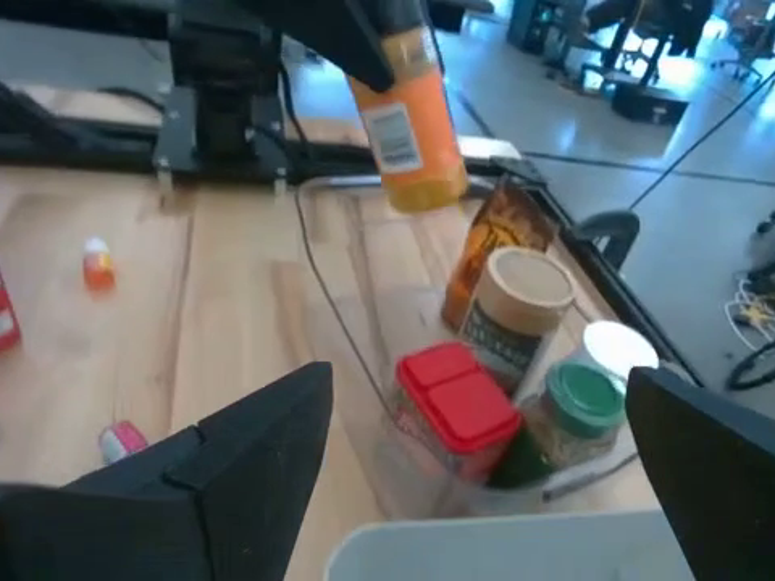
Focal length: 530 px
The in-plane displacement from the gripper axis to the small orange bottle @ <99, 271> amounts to 10.2 in to the left and 2.4 in down.
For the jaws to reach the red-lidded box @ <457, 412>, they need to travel 0.1 in to the left, 3.7 in down and 5.2 in forward.
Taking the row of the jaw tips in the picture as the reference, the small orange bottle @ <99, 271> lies above it.
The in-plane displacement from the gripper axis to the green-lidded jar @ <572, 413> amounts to 2.0 in to the right and 3.4 in down.
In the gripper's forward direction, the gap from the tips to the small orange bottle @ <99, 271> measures 10.3 in.
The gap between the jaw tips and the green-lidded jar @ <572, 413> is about 6.2 in.
